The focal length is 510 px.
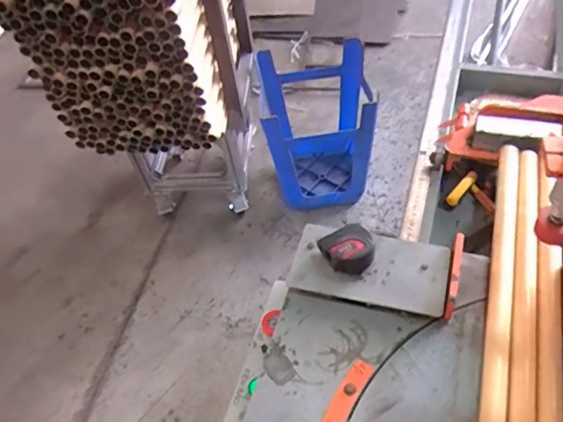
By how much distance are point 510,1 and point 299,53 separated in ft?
3.26

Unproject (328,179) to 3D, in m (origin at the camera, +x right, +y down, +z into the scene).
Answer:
(0.161, -0.105, 1.718)

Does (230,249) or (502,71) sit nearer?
(502,71)

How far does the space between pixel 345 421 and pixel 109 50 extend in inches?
33.06

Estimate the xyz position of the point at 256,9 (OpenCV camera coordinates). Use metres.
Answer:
(-0.110, -0.901, 2.284)

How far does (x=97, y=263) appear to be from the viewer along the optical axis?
1513mm

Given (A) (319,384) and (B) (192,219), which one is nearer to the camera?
(A) (319,384)

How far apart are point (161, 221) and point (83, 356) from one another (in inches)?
17.86

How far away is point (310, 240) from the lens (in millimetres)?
695

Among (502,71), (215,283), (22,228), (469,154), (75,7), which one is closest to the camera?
(469,154)

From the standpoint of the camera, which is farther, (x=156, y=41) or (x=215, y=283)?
(x=215, y=283)

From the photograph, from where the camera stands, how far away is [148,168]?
5.052 feet

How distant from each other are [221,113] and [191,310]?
555 millimetres

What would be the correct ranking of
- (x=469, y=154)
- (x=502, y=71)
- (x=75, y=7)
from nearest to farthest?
(x=469, y=154) < (x=75, y=7) < (x=502, y=71)

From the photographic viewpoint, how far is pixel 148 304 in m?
1.49

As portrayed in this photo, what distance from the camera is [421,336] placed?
0.63 m

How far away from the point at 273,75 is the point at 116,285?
0.79 m

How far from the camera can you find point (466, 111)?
0.88m

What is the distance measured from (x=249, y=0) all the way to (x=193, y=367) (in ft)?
5.42

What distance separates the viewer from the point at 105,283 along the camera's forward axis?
58.79 inches

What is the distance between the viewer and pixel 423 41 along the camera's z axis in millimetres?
2146

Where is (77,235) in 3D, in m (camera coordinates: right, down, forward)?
(-0.646, 0.078, 1.641)

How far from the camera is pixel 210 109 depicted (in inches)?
50.29
